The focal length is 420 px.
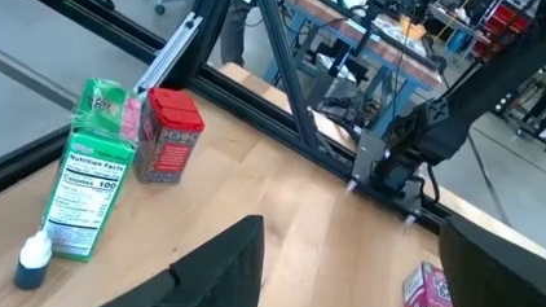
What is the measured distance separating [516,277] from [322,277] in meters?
0.405

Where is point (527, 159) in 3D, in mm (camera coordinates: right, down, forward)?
(3155, 77, 4887)

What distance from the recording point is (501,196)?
348.0 cm

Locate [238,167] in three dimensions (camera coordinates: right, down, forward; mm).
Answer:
(-43, 19, 555)

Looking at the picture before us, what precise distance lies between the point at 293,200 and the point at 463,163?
3.545 m

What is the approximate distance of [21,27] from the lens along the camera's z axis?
2276 mm

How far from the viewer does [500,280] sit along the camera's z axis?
2.90 inches

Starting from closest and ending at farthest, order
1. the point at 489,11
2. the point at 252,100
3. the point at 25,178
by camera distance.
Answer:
the point at 25,178 < the point at 252,100 < the point at 489,11

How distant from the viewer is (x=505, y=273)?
7.2 cm

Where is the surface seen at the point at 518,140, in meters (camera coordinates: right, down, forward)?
(3.197, -0.172, 5.155)

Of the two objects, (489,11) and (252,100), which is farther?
(489,11)

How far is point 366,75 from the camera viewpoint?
3468 millimetres

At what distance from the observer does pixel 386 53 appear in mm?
1786

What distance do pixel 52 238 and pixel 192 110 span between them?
18.2 cm

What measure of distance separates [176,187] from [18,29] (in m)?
2.223

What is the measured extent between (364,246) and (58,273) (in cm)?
34.9

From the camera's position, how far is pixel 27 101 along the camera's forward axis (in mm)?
1864

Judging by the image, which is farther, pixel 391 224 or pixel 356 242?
pixel 391 224

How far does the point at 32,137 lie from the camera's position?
0.437 meters

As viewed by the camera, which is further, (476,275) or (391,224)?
(391,224)

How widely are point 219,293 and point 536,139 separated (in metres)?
6.461

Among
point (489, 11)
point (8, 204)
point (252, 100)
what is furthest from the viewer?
point (489, 11)

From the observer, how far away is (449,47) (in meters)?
5.181
